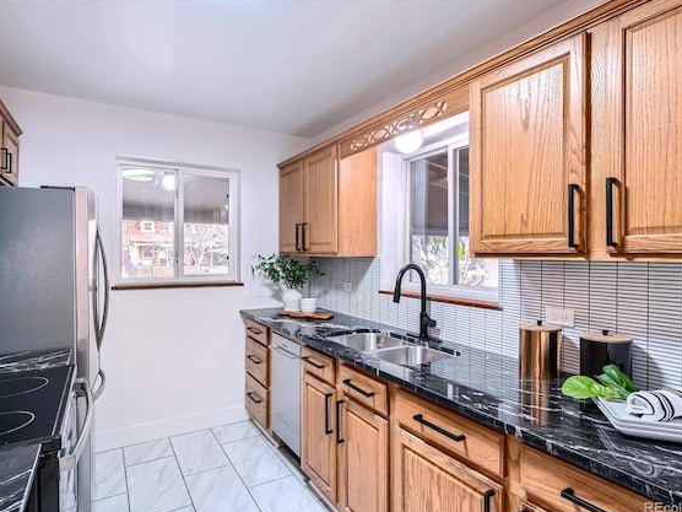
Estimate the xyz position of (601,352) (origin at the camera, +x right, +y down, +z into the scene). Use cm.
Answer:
(90, 33, 138)

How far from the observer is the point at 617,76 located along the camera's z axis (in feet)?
4.00

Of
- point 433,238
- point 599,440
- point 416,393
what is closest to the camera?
point 599,440

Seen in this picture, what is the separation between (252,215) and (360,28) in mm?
1867

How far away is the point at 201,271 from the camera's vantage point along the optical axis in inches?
128

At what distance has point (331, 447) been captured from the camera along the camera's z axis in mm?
2055

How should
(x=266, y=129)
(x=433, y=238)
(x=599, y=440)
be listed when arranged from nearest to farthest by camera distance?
(x=599, y=440) < (x=433, y=238) < (x=266, y=129)

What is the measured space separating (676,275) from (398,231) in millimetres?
1681

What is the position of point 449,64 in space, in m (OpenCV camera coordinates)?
(0.61, -1.08, 2.25)

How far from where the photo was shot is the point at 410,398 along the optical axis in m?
1.57

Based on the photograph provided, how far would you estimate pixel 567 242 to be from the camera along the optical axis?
4.42 ft

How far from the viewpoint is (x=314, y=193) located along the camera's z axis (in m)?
2.94

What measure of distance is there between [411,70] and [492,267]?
1232 mm

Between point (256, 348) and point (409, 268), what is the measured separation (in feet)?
4.75

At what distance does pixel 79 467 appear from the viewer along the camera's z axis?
1.75 meters

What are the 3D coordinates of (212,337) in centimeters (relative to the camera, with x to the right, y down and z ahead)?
(-105, 66, 320)

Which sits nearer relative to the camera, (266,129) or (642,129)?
(642,129)

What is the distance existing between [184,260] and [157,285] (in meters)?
0.30

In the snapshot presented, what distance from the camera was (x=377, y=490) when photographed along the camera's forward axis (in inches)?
68.3

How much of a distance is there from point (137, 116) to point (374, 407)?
266cm

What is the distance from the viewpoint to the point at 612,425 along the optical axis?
112 centimetres

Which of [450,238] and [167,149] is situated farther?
[167,149]

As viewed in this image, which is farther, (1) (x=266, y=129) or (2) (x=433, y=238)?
(1) (x=266, y=129)
